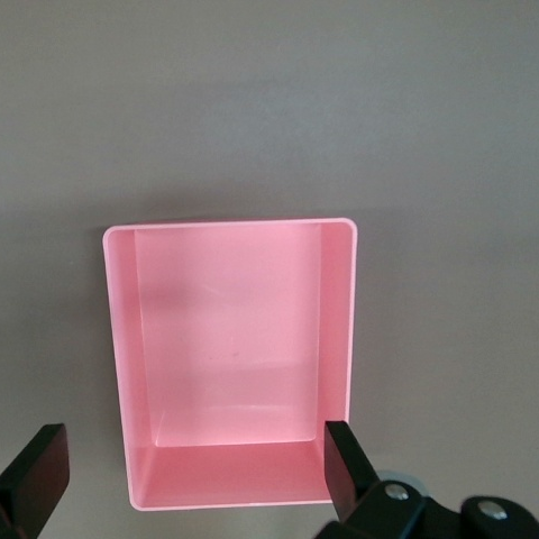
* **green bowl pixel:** Not visible.
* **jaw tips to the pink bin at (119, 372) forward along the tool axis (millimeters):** 276
